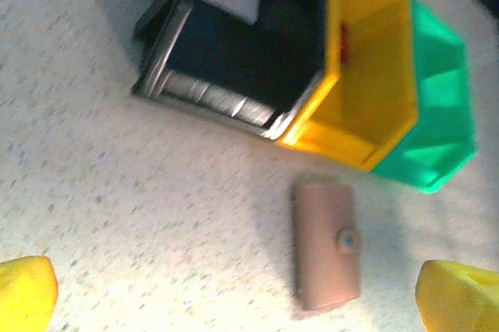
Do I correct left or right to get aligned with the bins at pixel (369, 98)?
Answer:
Right, no doubt.
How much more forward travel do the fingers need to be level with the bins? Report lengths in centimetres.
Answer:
Roughly 27.9 centimetres ahead of the tips.
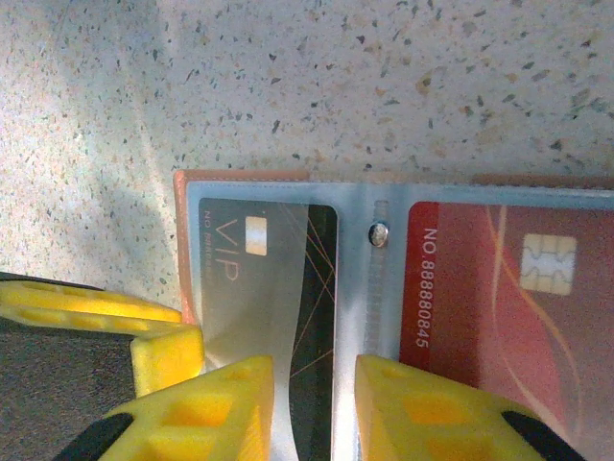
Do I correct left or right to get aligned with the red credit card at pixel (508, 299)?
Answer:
Right, no doubt.
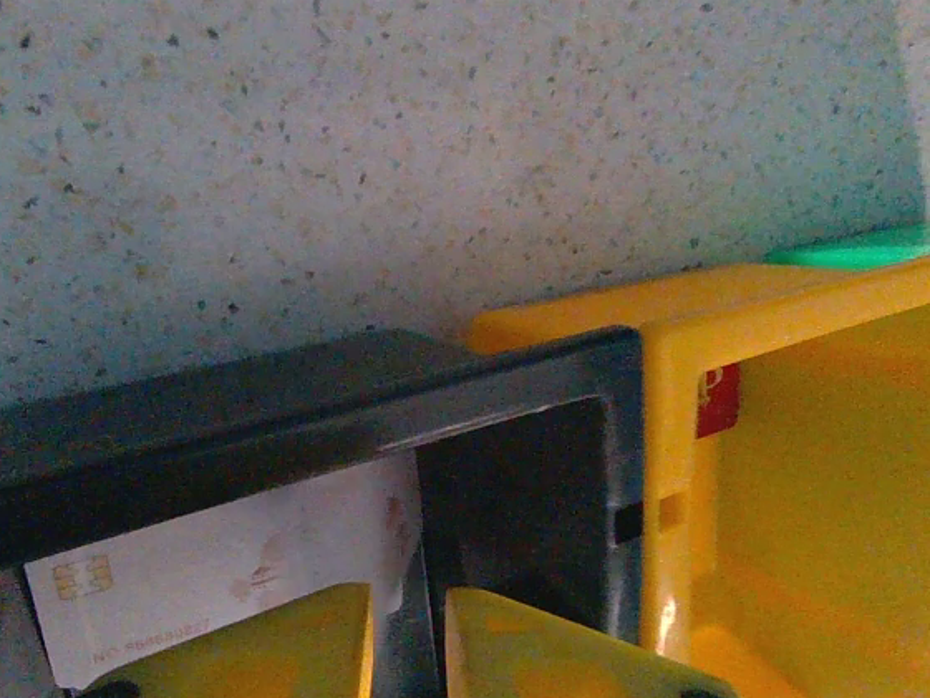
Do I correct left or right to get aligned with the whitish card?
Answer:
Left, no doubt.
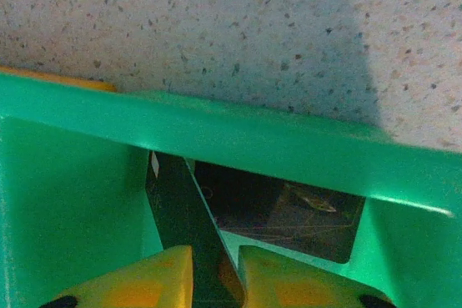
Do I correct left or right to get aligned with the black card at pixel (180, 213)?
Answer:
Left, no doubt.
